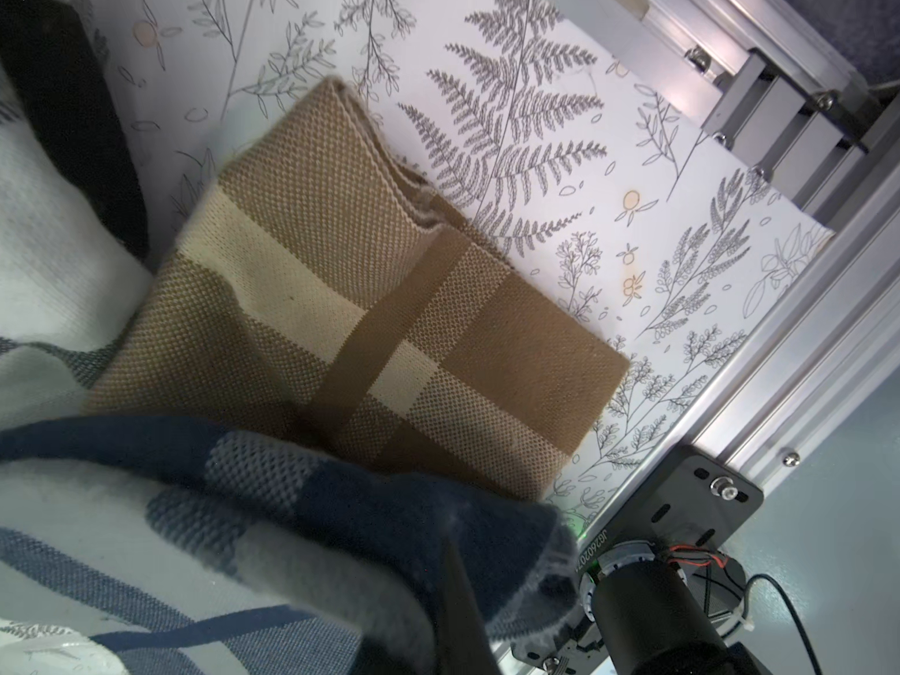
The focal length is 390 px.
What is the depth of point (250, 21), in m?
0.173
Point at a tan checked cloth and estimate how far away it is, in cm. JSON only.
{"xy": [332, 326], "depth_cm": 18.9}
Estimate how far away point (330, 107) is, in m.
0.143
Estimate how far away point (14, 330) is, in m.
0.133
